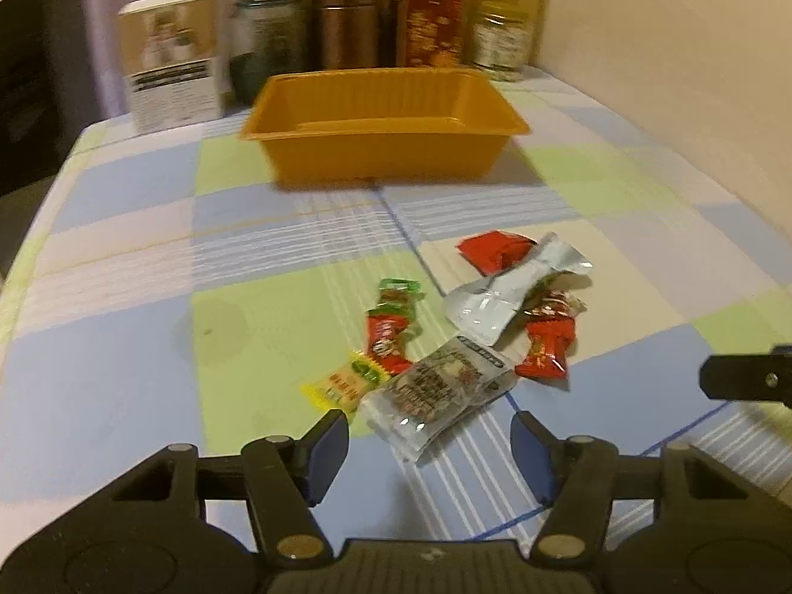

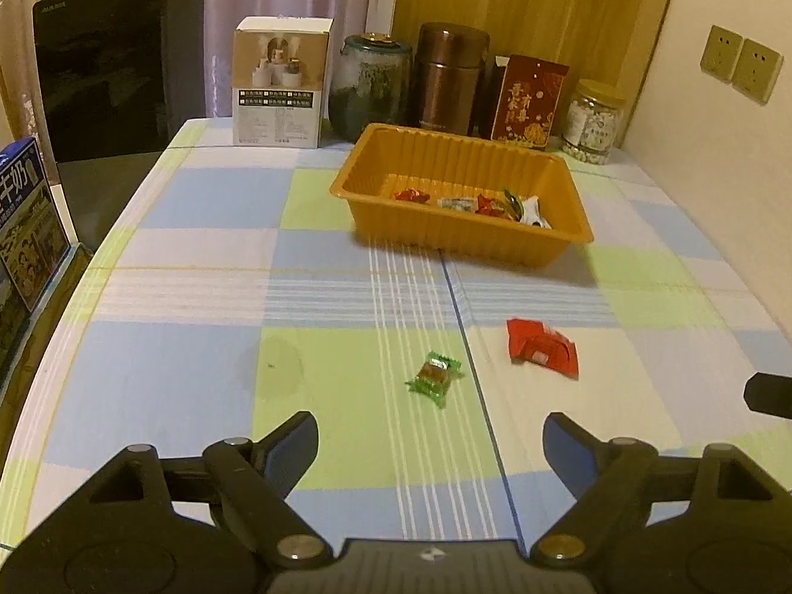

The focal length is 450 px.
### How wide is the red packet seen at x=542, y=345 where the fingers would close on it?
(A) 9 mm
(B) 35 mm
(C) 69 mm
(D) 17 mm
B

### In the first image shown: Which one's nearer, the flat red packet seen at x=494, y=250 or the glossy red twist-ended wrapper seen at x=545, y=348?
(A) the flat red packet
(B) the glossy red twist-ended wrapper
B

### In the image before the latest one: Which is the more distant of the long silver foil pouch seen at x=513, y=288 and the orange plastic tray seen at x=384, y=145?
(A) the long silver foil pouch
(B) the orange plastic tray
B

